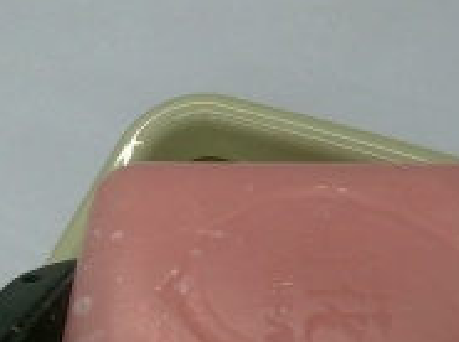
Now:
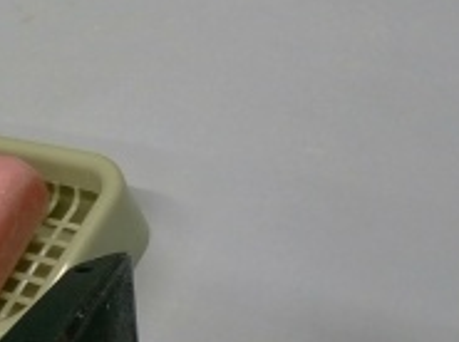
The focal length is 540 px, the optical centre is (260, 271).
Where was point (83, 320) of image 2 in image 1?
on the gripper
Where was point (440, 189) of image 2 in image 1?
out of view
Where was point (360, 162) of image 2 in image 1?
out of view
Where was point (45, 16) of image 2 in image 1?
out of view
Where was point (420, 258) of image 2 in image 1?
out of view
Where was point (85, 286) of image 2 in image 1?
on the gripper
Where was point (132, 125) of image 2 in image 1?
out of view
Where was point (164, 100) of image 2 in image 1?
out of view
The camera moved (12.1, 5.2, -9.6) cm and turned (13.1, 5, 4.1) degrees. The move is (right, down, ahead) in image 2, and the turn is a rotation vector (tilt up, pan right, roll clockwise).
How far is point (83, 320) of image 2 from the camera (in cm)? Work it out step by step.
Match in image 1: it moves with the camera, so can't triangulate
Depth by eye ≈ 7.9 cm
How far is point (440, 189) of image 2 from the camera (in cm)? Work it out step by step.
Match in image 1: out of view, so can't triangulate
Depth by eye ≈ 22.3 cm
